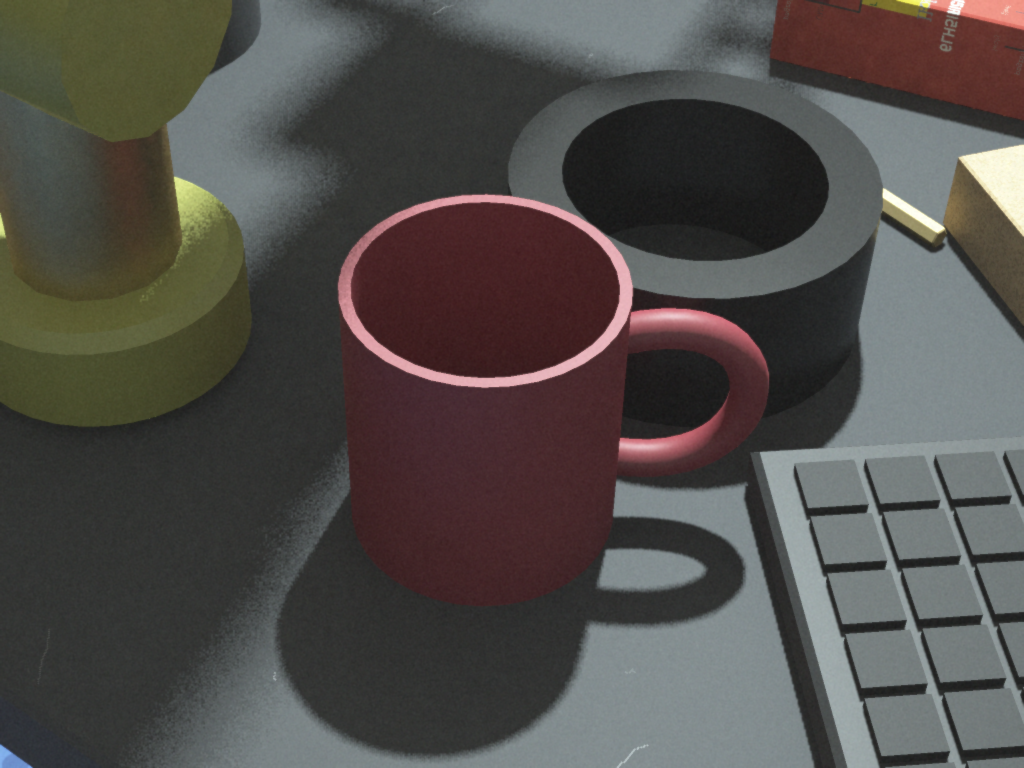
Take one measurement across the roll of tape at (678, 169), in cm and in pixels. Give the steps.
Physical size ≈ 10.9 cm
Edge pixels: (580, 88), (859, 318)
Size in pixels = √((859 − 580)² + (318 − 88)²) = 362 px
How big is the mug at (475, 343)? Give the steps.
Physical size ≈ 9.6 cm
Edge pixels: (379, 224), (612, 512)
Size in pixels = √((612 − 379)² + (512 − 224)²) = 370 px
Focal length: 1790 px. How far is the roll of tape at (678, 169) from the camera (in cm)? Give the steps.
Depth = focal length × physical size / size in pixels = 1790 × 10.9 / 362 = 53.9 cm
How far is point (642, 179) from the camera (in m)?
0.555
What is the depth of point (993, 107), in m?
0.615
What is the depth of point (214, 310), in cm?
49.0
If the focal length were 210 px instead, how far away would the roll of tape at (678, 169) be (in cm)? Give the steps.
Depth = focal length × physical size / size in pixels = 210 × 10.9 / 362 = 6.3 cm
